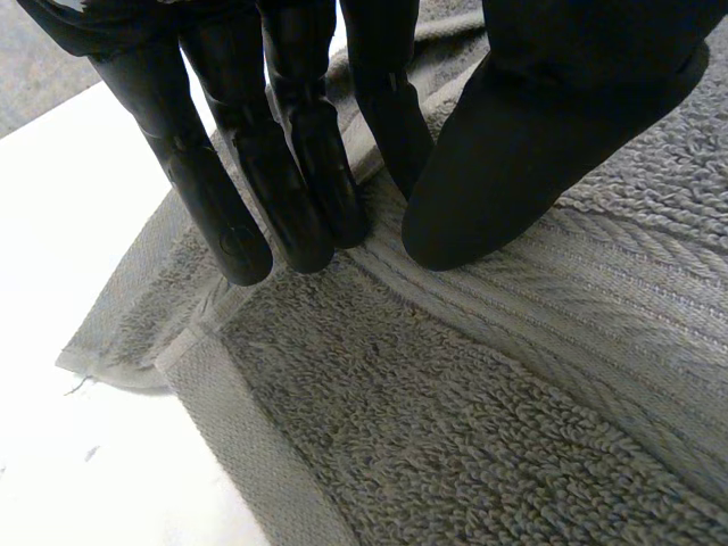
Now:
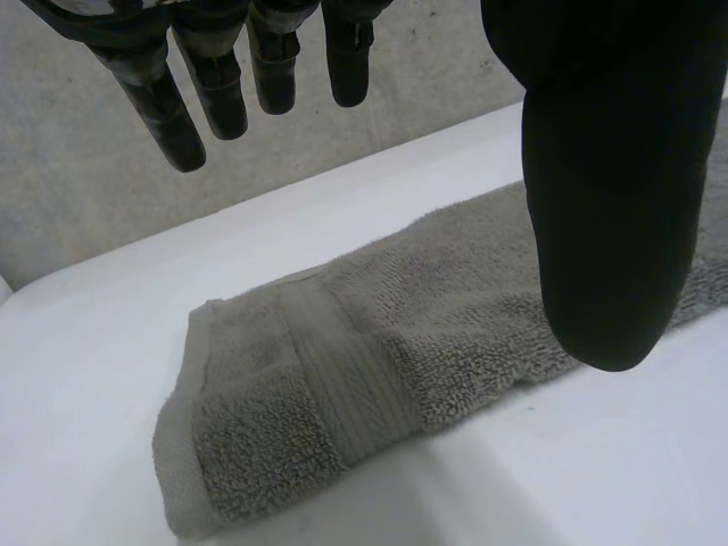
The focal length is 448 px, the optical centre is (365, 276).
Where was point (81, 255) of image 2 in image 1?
out of view
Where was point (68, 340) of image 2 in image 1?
out of view
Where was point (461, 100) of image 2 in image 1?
out of view
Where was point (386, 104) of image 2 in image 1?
out of view
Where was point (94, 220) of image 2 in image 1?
out of view
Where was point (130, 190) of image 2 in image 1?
out of view
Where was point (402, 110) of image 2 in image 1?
out of view
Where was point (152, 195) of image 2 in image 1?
out of view
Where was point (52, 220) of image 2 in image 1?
out of view
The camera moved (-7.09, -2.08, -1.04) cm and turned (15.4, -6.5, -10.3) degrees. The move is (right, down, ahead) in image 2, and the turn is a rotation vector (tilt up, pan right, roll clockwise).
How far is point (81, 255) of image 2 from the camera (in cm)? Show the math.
In image 1: out of view, so can't triangulate
Estimated depth ≈ 63.2 cm
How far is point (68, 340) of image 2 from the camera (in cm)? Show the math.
In image 1: out of view, so can't triangulate
Estimated depth ≈ 45.7 cm
